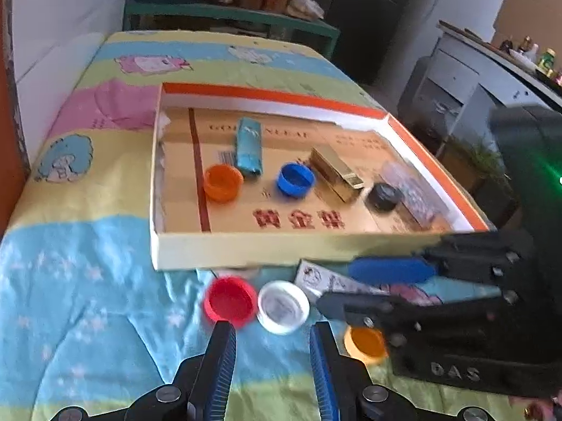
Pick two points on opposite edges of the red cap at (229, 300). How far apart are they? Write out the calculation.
Actual size ≈ 3.1 cm
Edges: (205, 294), (257, 307)
Size in pixels = √((257 − 205)² + (307 − 294)²) = 54 px
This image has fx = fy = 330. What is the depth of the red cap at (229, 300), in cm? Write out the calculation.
Depth = focal length × actual size / size in pixels = 330 × 3.1 / 54 = 18.9 cm
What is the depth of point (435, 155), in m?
1.465
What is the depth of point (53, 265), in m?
0.176
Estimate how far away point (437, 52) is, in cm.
130.3
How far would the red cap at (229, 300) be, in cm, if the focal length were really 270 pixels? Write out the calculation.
Depth = focal length × actual size / size in pixels = 270 × 3.1 / 54 = 15.5 cm
